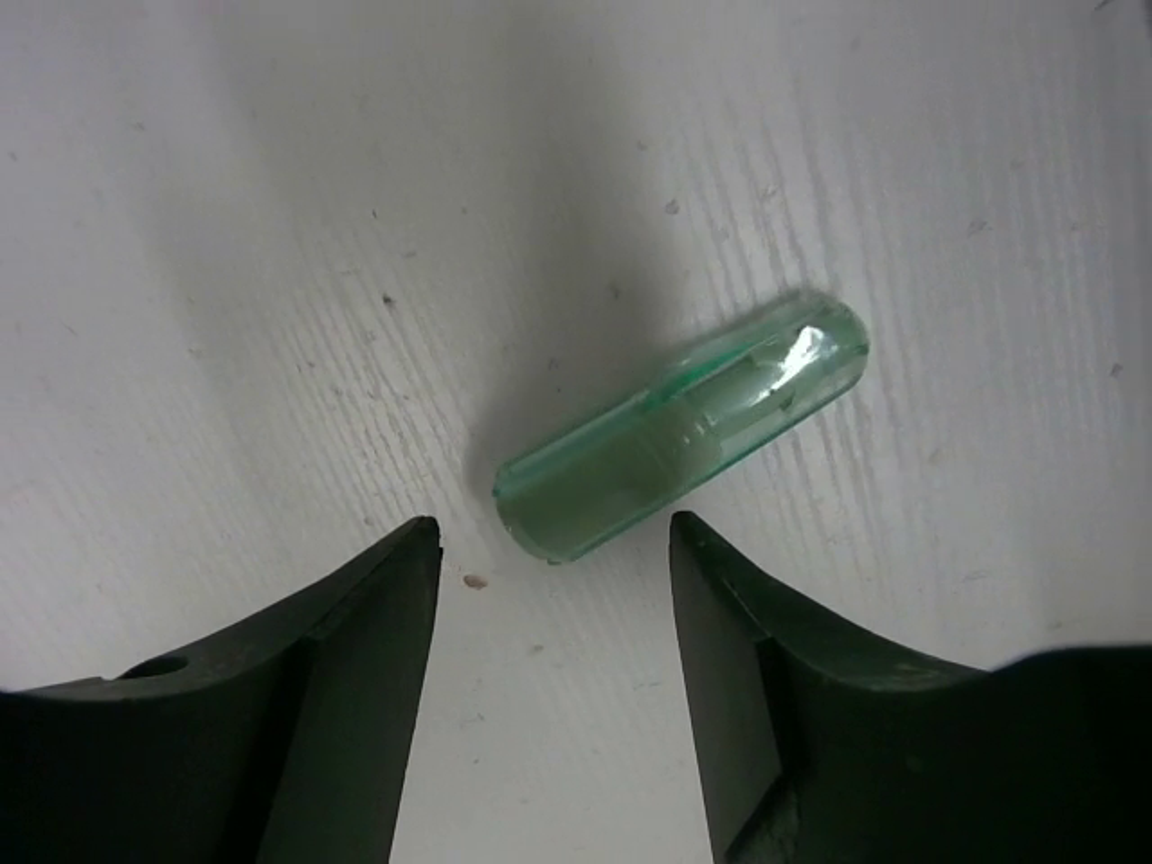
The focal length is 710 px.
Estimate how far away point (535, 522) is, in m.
0.16
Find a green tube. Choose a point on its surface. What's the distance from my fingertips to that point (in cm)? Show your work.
Where the fingertips would meet: at (554, 529), depth: about 14.9 cm
Green tube: at (746, 386), depth: about 15.0 cm
Forward = object depth - fingertip depth = 15.0 - 14.9 = 0.1 cm
Right of the fingertips: about 4.0 cm
Down from the fingertips: about -3.0 cm
Distance = sqrt(forward^2 + right^2 + down^2) = sqrt(0.1^2 + 4.0^2 + (-3.0)^2) = 5.0 cm
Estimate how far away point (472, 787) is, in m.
0.20
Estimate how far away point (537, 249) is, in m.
0.15
